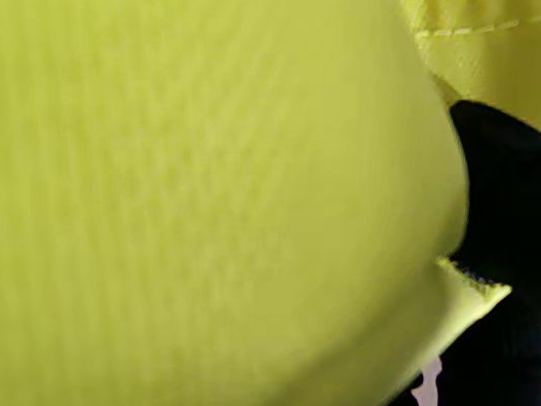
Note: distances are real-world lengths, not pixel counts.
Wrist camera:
- the point at (16,215) to the point at (237,344) dist: 2.9 centimetres.
- the point at (236,286) to the point at (236,399) dist: 1.4 centimetres.
- the point at (27,370) to the point at (110,346) dist: 0.8 centimetres.
- the point at (27,370) depth (from camera): 6.9 centimetres.
